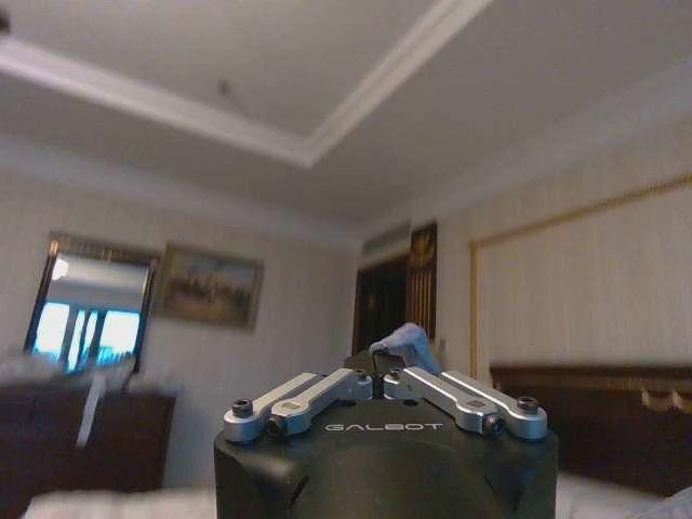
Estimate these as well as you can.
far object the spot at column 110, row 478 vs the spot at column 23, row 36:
the spot at column 110, row 478
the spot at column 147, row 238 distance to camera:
3.3 m
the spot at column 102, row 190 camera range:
3.2 m
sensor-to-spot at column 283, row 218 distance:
3.9 m
